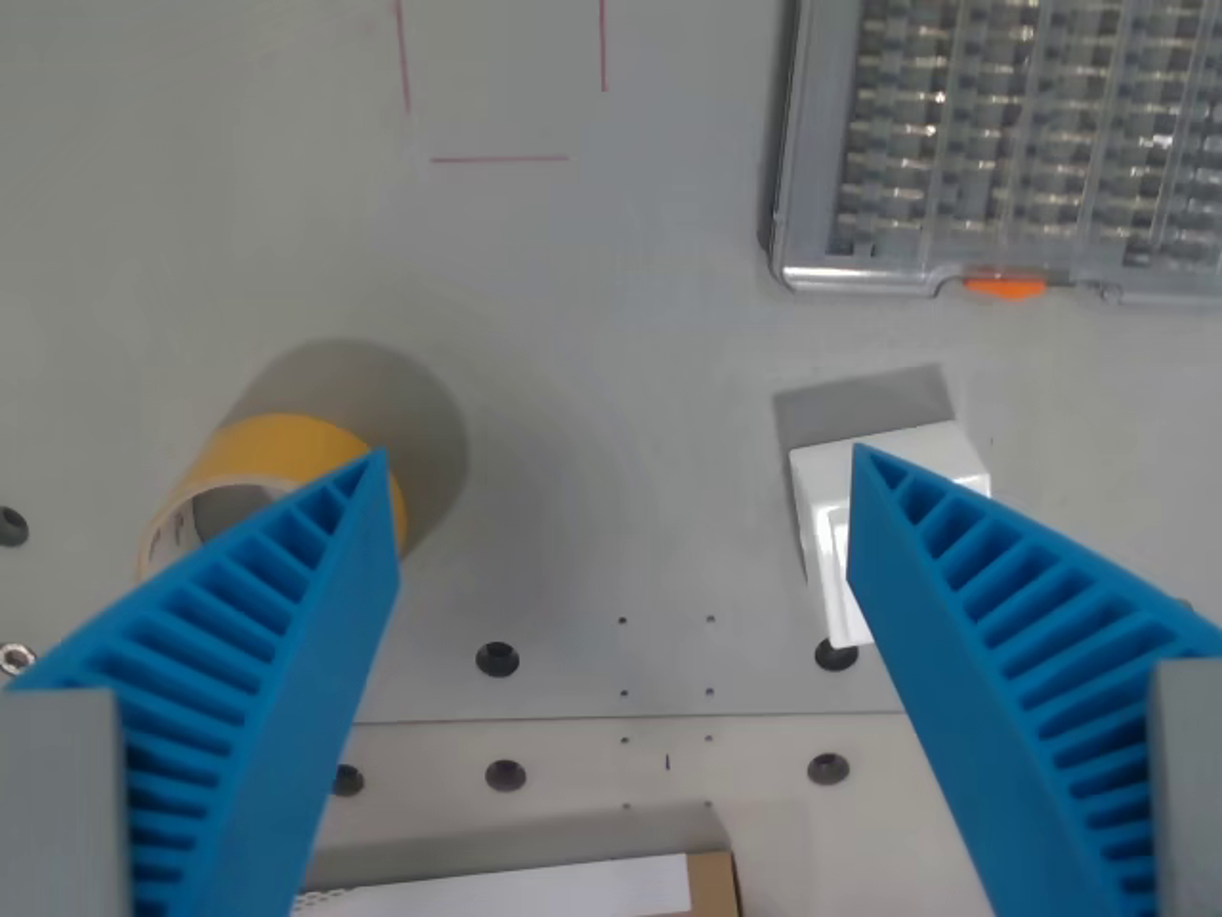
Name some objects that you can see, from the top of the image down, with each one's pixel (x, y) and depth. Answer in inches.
- clear plastic organizer case: [927, 144], 14.6 in
- yellow tape roll: [275, 453], 15.7 in
- white box: [821, 474], 16.4 in
- metal nut: [14, 658], 18.6 in

